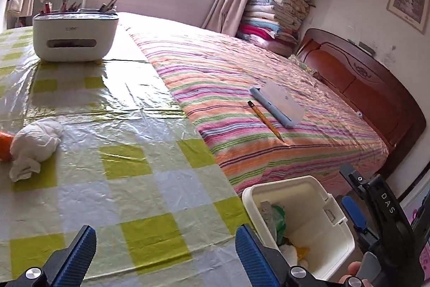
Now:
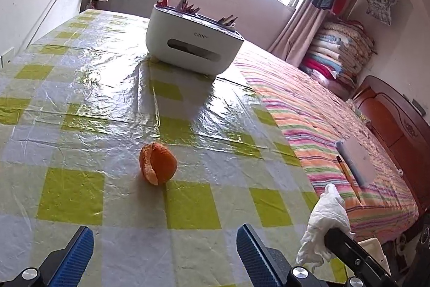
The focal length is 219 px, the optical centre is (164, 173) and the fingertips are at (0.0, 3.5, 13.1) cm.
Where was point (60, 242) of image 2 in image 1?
out of view
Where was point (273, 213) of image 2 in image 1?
[124, 166]
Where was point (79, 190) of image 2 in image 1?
out of view
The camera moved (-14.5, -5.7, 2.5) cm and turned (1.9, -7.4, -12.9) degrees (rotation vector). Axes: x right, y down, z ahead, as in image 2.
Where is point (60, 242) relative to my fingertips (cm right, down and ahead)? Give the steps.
Same point in image 1: out of view, so can't triangulate
Estimated depth ≈ 15.0 cm
Right of the camera ≈ -8.2 cm
Down from the camera ≈ 5.3 cm
From the fingertips = (right, down, depth) - fingertips = (-8.2, 5.3, 15.0) - (0.0, 3.5, 13.1) = (-8.2, 1.8, 1.9) cm
Between the fingers? no
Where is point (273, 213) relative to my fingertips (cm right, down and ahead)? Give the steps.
Same point in image 1: (124, 166)
Lens distortion: too large to triangulate
Estimated depth ≈ 24.3 cm
Right of the camera ≈ 13.4 cm
Down from the camera ≈ 4.9 cm
From the fingertips = (right, down, depth) - fingertips = (13.4, 4.9, 24.3) - (0.0, 3.5, 13.1) = (13.4, 1.4, 11.2) cm
Between the fingers? no
